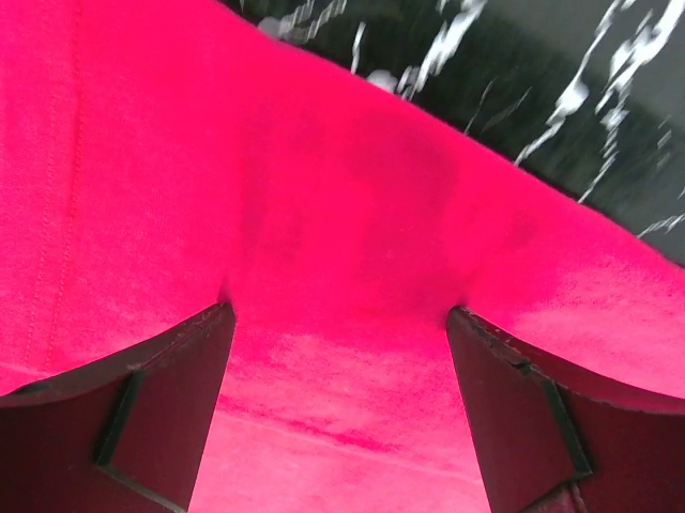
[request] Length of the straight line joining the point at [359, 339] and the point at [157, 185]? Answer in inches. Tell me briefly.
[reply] roughly 3.4 inches
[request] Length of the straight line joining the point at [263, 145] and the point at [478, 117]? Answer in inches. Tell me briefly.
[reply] roughly 2.5 inches
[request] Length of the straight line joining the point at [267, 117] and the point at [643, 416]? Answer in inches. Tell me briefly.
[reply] roughly 4.3 inches
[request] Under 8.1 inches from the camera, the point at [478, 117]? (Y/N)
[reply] Y
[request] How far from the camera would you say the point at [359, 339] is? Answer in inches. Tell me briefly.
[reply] It's about 6.1 inches away.
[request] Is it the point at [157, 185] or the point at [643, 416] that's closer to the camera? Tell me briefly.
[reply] The point at [643, 416].
